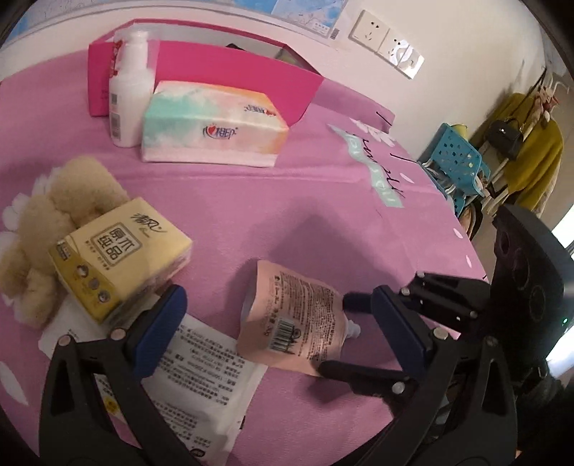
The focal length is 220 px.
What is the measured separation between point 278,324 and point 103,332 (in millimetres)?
101

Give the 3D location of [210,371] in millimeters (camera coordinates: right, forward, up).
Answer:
(-36, 94, -76)

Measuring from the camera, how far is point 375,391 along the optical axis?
0.277 ft

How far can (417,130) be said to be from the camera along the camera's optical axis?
2.089 ft

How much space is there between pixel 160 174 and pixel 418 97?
736mm

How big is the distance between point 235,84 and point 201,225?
16.7cm

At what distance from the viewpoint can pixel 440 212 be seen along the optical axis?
350mm

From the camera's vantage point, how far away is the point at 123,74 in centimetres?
11.4

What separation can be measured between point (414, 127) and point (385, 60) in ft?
1.059

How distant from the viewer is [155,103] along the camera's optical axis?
13.5cm

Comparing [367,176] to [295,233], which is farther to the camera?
[367,176]

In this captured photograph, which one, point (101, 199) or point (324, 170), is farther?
point (324, 170)

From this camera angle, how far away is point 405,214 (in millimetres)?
283

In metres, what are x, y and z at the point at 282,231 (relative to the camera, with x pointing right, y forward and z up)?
(0.003, 0.181, -0.004)

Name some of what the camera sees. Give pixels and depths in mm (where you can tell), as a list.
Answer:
- pink box (233,72): 194 mm
- plush toy (54,215)
- pump bottle (127,97): 131 mm
- tissue pack (212,125): 158 mm

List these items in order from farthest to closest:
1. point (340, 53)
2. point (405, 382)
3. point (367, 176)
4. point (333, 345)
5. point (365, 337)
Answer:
point (340, 53) > point (367, 176) > point (365, 337) > point (333, 345) > point (405, 382)

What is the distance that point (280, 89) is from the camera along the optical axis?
0.231 meters

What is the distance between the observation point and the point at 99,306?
0.220ft
